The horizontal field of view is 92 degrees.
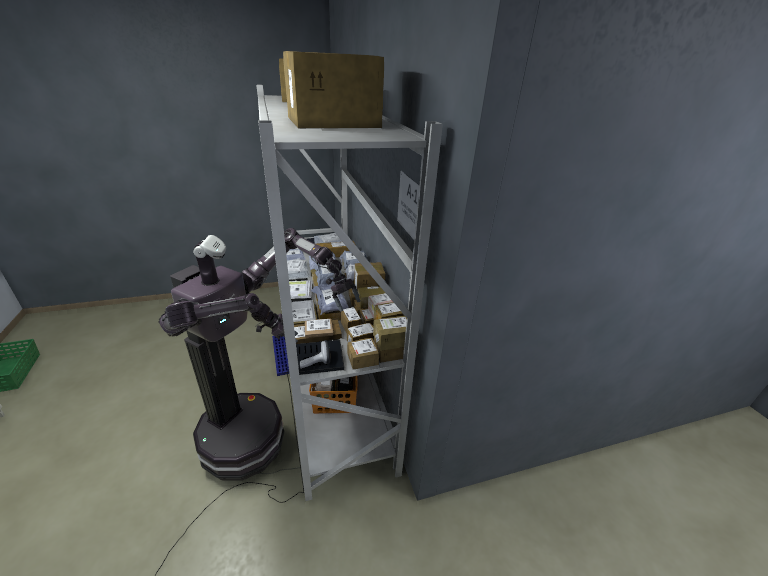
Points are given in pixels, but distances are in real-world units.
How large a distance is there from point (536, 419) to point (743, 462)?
1.70 meters

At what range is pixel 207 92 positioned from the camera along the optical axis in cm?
307.7

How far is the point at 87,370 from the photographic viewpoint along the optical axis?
2981 mm

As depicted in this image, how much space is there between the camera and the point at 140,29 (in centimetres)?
276.1

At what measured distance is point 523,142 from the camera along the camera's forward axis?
119.1 centimetres

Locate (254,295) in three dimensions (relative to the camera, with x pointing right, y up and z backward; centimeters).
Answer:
(-55.7, -3.2, -158.7)

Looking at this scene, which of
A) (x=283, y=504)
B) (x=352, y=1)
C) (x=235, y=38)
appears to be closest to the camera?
(x=283, y=504)

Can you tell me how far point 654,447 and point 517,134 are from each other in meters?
2.61

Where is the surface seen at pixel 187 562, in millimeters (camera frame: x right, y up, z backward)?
(-1009, -1409, -1893)

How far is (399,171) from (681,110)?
111.5 centimetres

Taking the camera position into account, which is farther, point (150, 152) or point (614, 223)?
point (150, 152)

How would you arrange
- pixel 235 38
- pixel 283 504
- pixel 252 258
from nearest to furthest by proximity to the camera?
pixel 283 504
pixel 235 38
pixel 252 258

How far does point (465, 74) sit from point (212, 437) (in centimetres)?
229.2

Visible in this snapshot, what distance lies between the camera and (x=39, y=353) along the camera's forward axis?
310.4 centimetres

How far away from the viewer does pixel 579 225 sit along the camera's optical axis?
1444 millimetres

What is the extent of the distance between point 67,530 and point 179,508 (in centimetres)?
55.4

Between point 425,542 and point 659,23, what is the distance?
2.45 meters

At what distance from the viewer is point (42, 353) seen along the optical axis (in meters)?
3.12

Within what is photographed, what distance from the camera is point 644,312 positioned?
1.87 m

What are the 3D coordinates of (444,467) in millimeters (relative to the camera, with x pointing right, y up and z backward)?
(345, -1023, -2101)

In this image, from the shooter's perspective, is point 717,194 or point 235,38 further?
point 235,38

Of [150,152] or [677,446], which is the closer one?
[677,446]

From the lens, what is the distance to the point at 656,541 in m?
2.08
